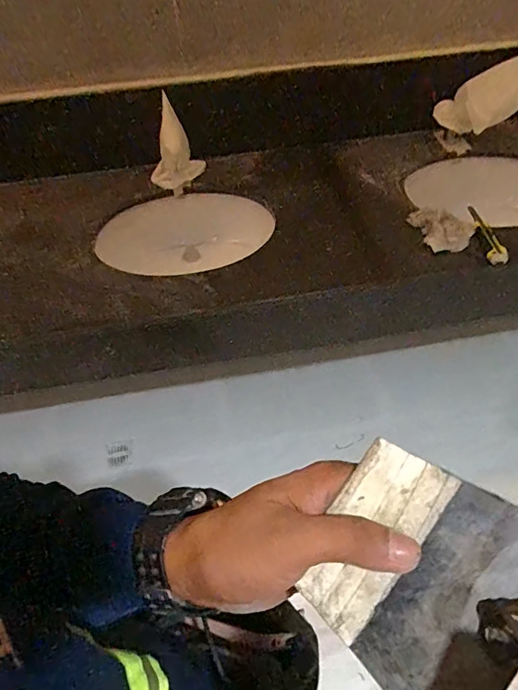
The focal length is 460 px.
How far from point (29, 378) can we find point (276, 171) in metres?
0.84

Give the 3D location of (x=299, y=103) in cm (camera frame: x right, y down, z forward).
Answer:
(10.2, -61.6, 119.4)

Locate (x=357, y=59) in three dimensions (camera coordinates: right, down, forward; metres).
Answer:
(0.240, -0.698, 1.150)

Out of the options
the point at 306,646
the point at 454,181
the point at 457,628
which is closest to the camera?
the point at 457,628

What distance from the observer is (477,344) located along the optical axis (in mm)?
1968

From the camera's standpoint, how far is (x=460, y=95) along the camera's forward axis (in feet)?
4.09

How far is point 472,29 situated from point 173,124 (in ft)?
2.65

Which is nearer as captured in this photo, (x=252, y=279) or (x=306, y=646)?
(x=306, y=646)

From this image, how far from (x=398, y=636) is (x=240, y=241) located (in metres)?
1.21

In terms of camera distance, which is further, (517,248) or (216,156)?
(216,156)

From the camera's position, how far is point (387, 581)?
0.707 ft

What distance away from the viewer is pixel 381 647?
0.21m

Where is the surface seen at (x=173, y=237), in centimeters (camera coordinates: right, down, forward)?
(-24.4, -30.7, 133.3)

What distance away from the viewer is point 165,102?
109.3 centimetres

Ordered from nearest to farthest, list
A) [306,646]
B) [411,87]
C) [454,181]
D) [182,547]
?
[182,547] < [306,646] < [411,87] < [454,181]

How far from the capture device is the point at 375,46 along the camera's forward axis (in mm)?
1135

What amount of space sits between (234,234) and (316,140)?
1.155 ft

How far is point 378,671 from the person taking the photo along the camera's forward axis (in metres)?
0.20

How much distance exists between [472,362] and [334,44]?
137.2 cm

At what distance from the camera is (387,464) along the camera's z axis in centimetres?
23.0

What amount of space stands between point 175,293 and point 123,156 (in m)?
0.40

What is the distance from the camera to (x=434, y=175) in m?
1.37

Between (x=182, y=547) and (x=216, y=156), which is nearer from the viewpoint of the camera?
(x=182, y=547)
